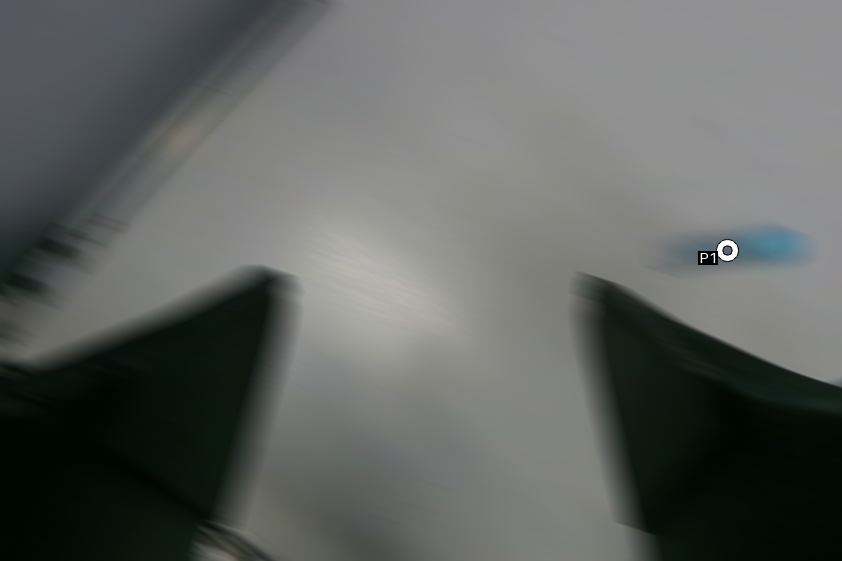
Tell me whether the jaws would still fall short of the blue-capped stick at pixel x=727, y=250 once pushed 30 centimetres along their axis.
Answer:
No
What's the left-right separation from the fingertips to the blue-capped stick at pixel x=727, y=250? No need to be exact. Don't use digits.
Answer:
Right by twenty-one centimetres
